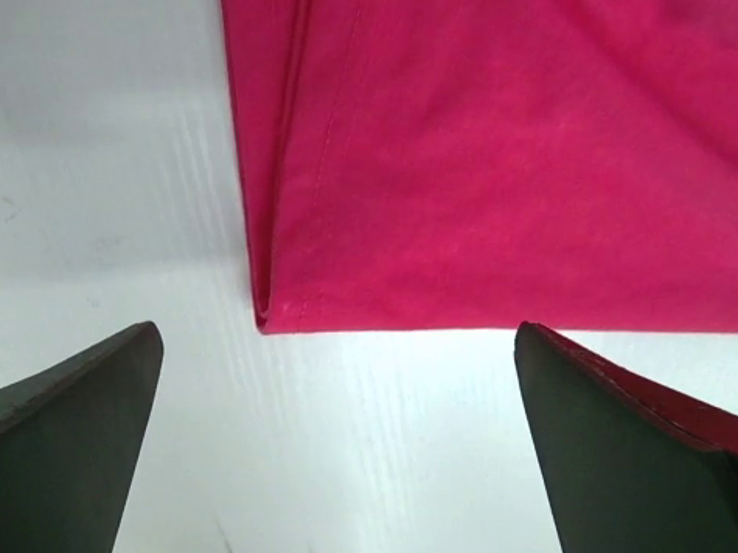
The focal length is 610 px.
Operator: What left-right shift would put the TCP in line with the pink cloth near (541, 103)?
Robot: 2.5 in to the right
Operator: Quick check: fingertips to the pink cloth, along the approach axis, how far?
Robot: 3.0 in
